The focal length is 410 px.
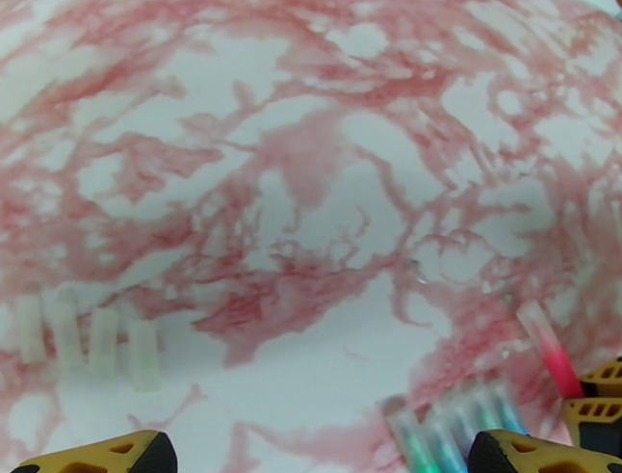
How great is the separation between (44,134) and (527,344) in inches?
13.61

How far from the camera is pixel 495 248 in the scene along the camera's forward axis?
9.98 inches

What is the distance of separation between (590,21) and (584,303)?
45.6cm

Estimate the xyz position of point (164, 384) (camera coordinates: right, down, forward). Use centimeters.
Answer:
(-7.5, 7.4, 18.9)

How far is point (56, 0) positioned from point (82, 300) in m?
0.26

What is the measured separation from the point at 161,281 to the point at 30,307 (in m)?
0.08

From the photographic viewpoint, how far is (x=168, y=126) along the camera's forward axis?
0.23 metres

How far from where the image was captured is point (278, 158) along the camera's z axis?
24.0 centimetres

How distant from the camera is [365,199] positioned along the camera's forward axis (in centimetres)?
24.3

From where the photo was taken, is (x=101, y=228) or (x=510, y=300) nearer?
(x=101, y=228)

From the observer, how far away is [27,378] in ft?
0.56

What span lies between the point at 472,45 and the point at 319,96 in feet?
0.56

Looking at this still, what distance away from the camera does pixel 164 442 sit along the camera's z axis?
0.09 metres

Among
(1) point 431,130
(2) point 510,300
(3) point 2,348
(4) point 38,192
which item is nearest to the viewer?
(3) point 2,348

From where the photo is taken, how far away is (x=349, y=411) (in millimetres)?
203

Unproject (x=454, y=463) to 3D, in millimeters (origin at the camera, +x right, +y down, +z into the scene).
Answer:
(81, 127, 193)

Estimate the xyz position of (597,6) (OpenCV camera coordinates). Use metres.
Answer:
(0.492, -0.413, 0.474)

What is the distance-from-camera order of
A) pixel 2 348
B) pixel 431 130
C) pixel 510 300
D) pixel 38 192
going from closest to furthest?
pixel 2 348, pixel 38 192, pixel 510 300, pixel 431 130

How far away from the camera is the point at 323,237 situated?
230 mm

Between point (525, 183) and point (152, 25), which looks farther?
point (525, 183)

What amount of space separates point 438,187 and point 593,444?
194mm

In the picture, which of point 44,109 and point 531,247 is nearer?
point 44,109

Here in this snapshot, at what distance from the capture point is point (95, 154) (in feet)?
0.71
